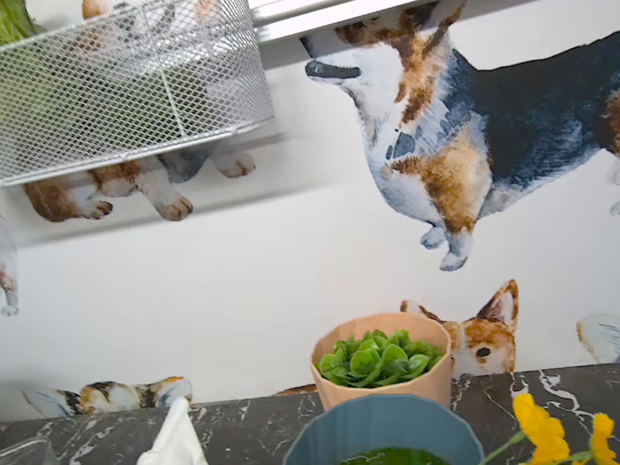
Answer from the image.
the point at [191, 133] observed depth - 433mm
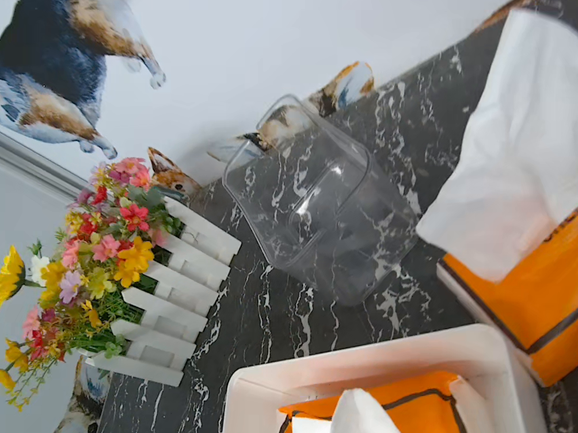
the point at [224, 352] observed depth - 482mm
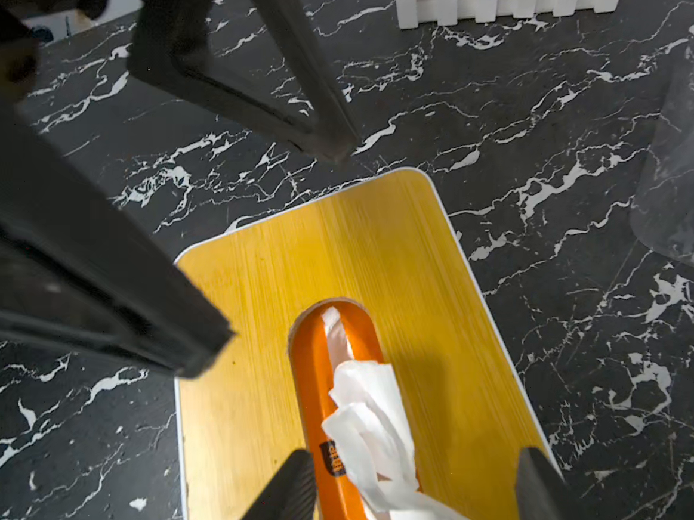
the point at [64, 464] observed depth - 285mm
